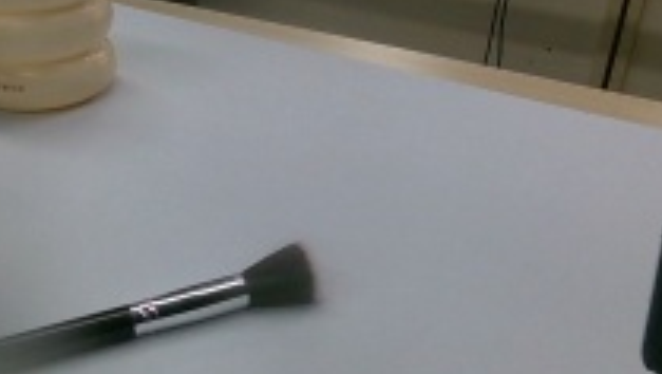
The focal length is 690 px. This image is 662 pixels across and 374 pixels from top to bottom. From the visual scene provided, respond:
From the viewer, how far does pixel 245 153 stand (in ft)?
1.263

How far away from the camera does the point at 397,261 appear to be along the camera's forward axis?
0.995 ft

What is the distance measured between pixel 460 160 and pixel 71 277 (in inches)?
8.53

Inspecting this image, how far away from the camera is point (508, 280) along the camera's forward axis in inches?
11.65

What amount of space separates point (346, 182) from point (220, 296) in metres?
0.119

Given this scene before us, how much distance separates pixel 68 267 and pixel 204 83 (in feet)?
0.712

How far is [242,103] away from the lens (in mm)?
447

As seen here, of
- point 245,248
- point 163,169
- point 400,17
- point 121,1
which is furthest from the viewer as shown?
point 400,17

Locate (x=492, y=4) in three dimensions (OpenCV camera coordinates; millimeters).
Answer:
(345, -397, 1552)

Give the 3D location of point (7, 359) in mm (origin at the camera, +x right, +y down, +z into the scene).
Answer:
(-114, 61, 231)

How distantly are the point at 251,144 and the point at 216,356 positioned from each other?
0.172m

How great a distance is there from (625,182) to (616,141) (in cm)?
5.1

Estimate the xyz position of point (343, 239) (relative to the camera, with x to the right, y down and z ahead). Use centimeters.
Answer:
(0.5, 2.4, 31.7)

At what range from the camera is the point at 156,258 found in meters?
0.295

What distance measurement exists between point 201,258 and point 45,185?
0.107m

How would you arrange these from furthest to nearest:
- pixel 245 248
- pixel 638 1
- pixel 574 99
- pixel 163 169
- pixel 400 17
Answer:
1. pixel 400 17
2. pixel 638 1
3. pixel 574 99
4. pixel 163 169
5. pixel 245 248

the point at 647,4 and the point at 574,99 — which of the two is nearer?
the point at 574,99

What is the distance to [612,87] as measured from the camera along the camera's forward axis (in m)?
1.526

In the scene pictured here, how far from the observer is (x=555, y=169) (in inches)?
15.13

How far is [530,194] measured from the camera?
0.360m

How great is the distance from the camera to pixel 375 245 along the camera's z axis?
313mm

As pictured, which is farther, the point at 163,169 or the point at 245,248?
the point at 163,169
